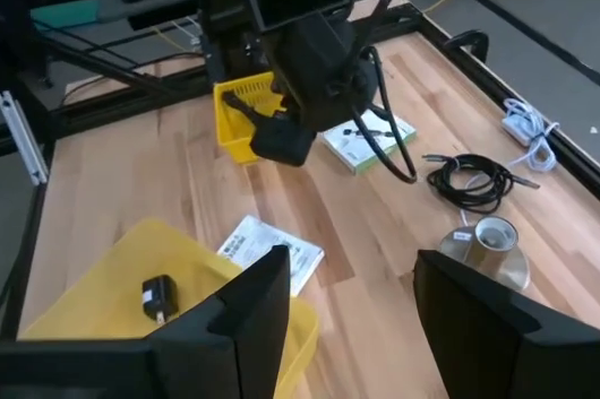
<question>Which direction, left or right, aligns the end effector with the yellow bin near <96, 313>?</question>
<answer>My answer: left.</answer>
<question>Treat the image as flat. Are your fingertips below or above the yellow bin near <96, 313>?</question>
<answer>The fingertips appear above the yellow bin near <96, 313> in the image.</answer>
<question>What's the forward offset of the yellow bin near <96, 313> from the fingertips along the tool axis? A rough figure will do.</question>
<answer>Around 25 centimeters to go.</answer>
